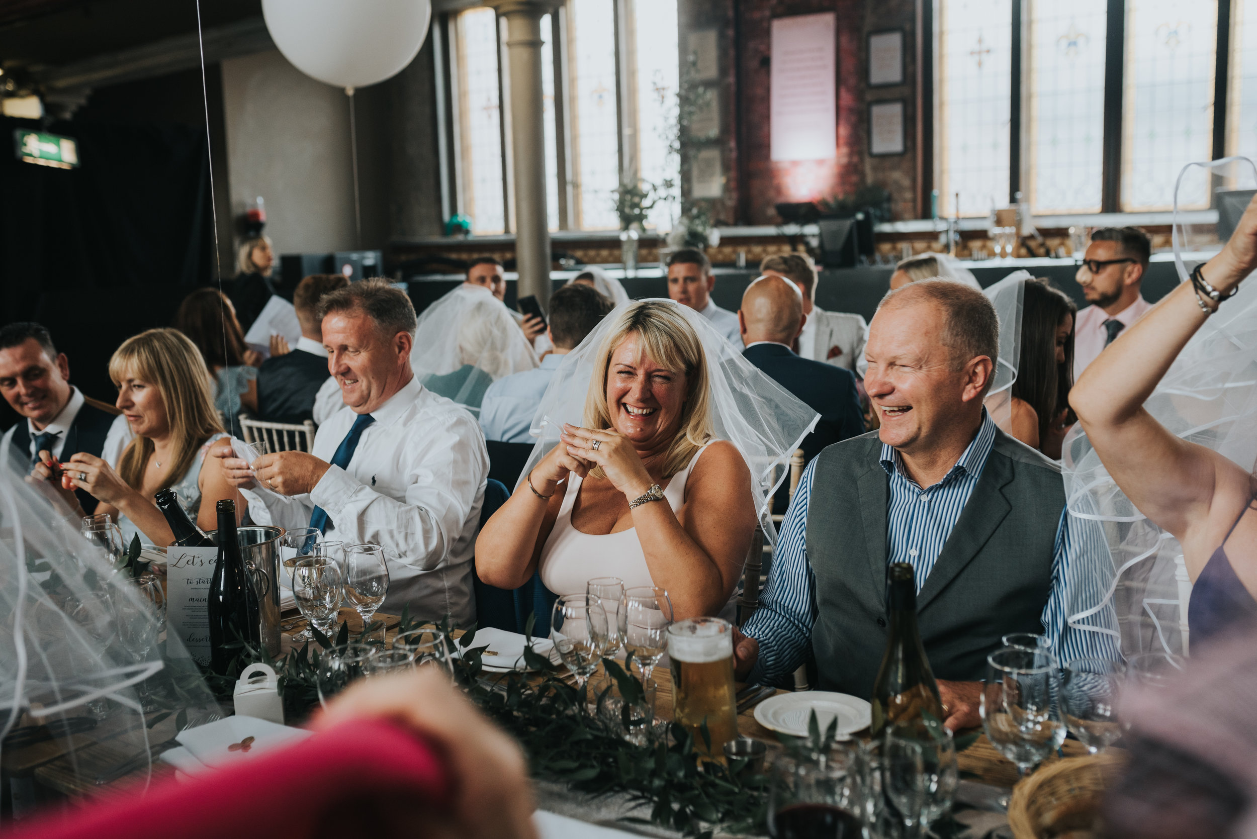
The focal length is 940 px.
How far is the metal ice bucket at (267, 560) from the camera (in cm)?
174.7
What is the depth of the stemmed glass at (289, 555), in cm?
195.1
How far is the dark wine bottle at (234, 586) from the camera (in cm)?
172.9
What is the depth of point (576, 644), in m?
1.431
